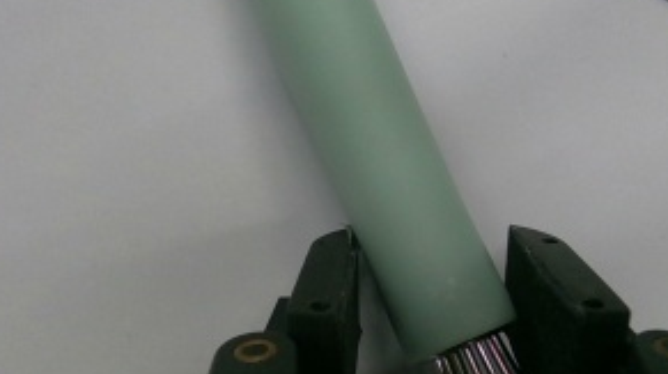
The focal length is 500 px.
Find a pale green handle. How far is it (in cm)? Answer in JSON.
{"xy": [444, 292], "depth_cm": 9.1}
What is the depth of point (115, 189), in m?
0.112
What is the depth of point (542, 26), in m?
0.132
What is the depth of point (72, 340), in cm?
10.5
